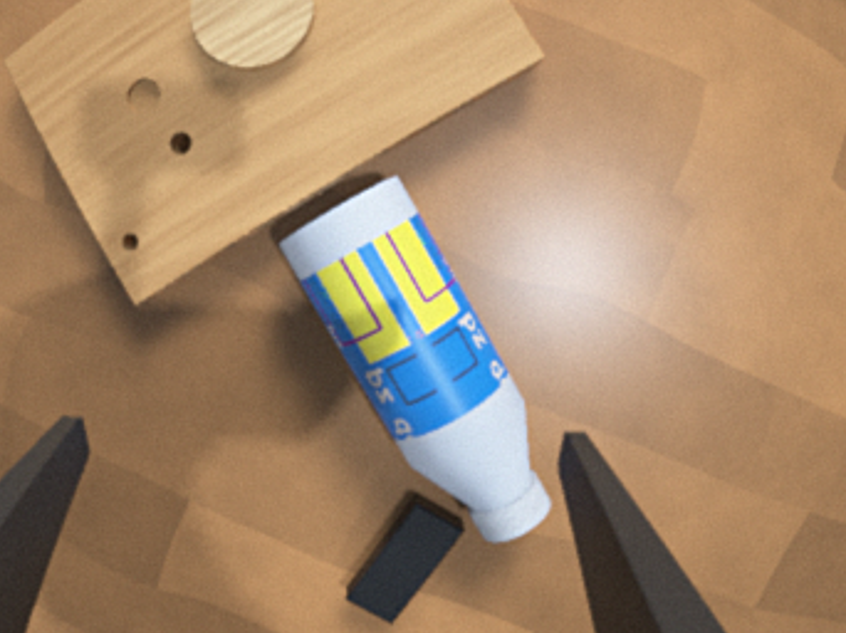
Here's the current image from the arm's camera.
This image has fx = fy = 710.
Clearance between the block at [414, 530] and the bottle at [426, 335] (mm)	9 millimetres
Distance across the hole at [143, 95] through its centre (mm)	14 millimetres
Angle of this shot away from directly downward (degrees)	9°
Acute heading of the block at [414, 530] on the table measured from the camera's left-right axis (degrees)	57°
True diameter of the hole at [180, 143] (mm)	9 millimetres
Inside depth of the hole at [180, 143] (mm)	12 millimetres
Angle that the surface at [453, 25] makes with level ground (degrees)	0°
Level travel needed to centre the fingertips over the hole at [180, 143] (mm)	96 millimetres
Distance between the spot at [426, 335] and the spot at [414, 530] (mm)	93 millimetres
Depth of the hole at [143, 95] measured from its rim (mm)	3 millimetres
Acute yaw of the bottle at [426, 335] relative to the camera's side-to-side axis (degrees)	60°
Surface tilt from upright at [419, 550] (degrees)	90°
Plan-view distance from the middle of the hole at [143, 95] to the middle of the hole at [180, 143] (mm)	25 millimetres
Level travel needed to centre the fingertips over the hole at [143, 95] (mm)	121 millimetres
